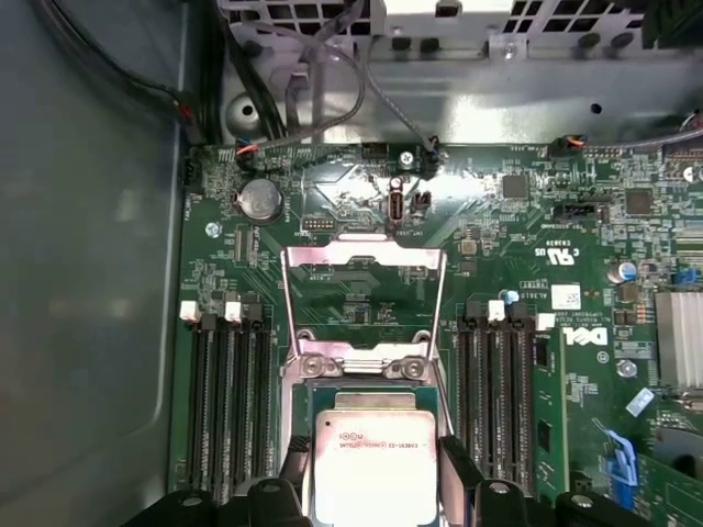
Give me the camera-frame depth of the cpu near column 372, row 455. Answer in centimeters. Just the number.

14.4

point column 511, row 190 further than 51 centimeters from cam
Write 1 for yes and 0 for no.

0

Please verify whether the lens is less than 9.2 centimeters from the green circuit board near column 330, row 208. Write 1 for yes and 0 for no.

0

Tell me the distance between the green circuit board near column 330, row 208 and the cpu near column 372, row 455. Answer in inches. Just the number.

4.6

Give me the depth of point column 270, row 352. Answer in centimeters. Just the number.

20.5

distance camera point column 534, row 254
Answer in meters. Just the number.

0.205

